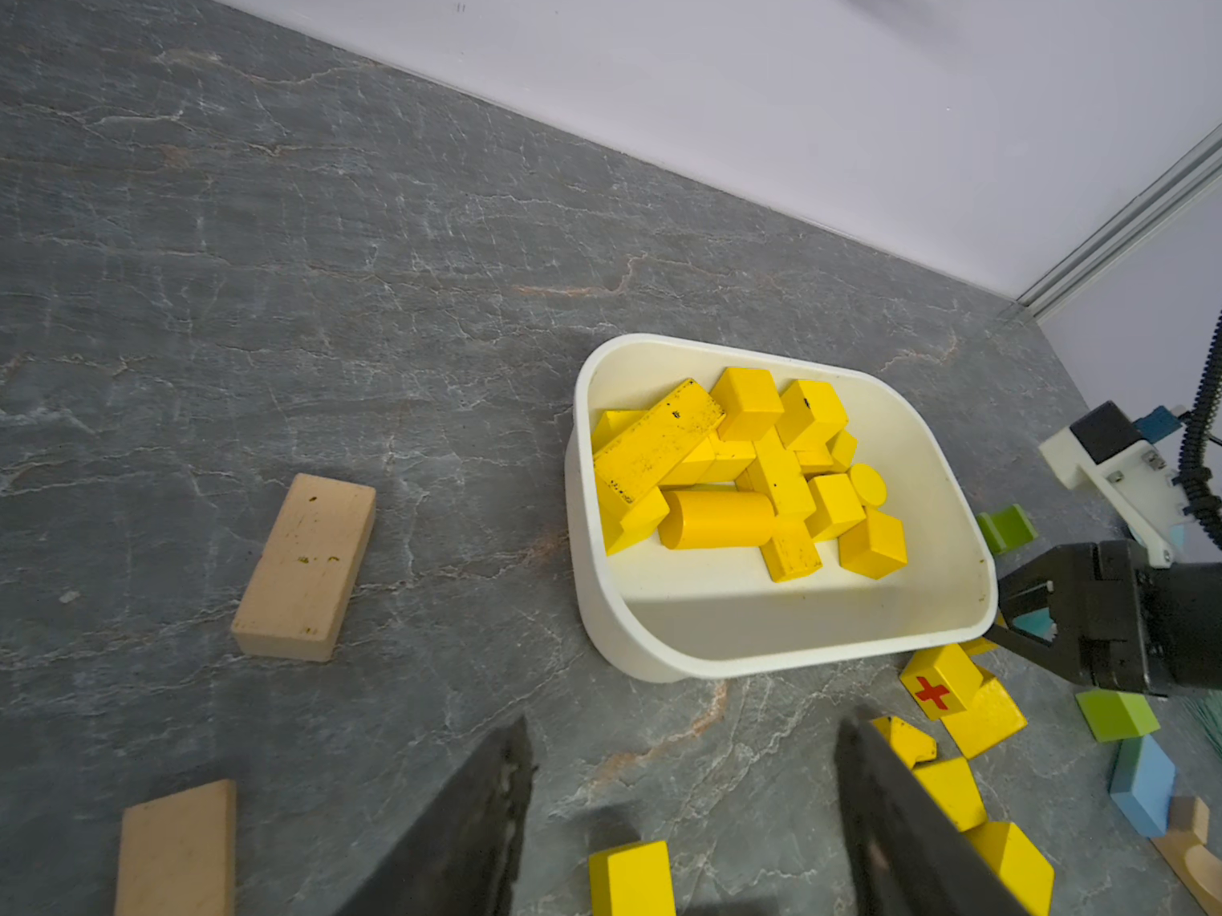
Is the width of the light blue block located at (1142,780) too great for fingers that open to 30 mm? (yes/no) yes
Is the light blue block located at (1142,780) to the right of the small yellow cube located at (629,884) or to the left of it, in the image? right
When the white tub located at (683,613) is moved to the light blue block located at (1142,780), is the motion up or down in the image? down
Using the white tub located at (683,613) as the origin, is the small yellow cube located at (629,884) up or down along the image's vertical axis? down
Is the white tub located at (683,613) found to the left or right of the green block located at (1116,713) in this wrist-cam image? left
